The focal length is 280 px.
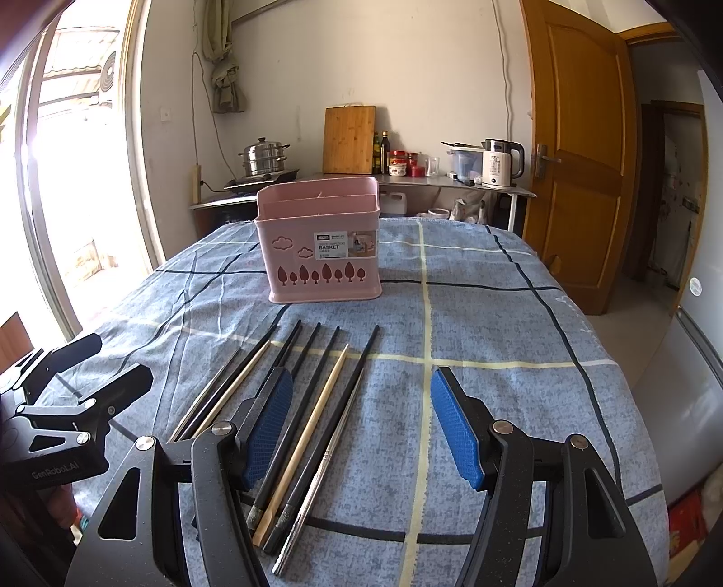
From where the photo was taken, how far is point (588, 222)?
43.61 inches

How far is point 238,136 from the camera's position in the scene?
1505 millimetres

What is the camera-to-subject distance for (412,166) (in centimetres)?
141.3

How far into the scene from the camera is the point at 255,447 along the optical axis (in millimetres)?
72

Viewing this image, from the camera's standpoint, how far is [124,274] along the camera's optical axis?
57.93 inches

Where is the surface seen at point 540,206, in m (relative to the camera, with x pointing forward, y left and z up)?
(1.144, -0.923, 0.498)

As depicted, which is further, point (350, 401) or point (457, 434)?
point (350, 401)

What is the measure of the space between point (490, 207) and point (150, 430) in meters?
1.732

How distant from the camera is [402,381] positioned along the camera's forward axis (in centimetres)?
22.4

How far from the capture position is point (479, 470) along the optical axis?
0.202 ft

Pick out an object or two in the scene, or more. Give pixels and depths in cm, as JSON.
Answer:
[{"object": "pink plastic divided utensil basket", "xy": [321, 253], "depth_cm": 31.5}]

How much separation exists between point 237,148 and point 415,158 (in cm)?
118.5

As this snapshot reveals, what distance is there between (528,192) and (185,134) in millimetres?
1818

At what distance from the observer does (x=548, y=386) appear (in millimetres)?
198

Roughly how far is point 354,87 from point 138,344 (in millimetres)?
1693

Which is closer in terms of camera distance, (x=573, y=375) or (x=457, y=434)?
(x=457, y=434)

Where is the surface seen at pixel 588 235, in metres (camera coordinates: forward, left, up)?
(1.146, -1.297, 0.383)

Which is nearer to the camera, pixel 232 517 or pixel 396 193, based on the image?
pixel 232 517
